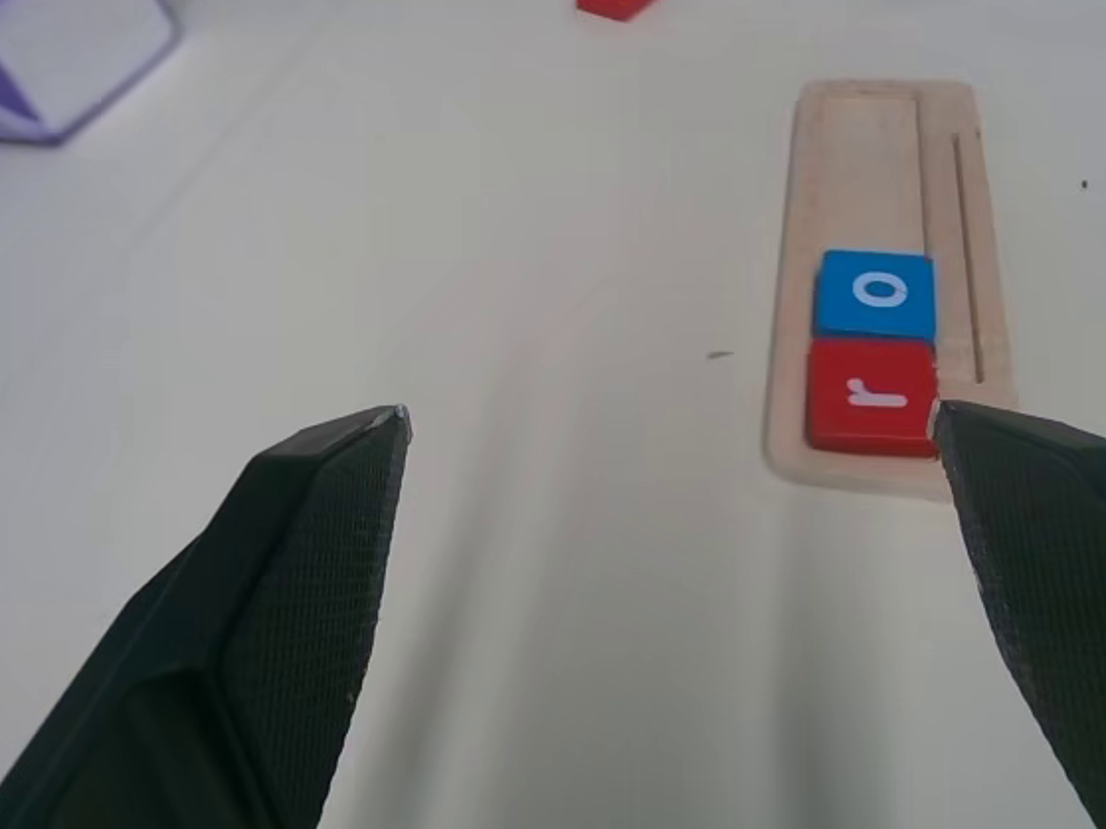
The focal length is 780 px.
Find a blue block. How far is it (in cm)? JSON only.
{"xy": [873, 293], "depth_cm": 20.1}
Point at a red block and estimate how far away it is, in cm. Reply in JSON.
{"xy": [873, 388], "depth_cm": 18.3}
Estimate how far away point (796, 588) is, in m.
0.167
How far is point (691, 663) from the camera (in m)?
0.160
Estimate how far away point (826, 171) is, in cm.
24.6
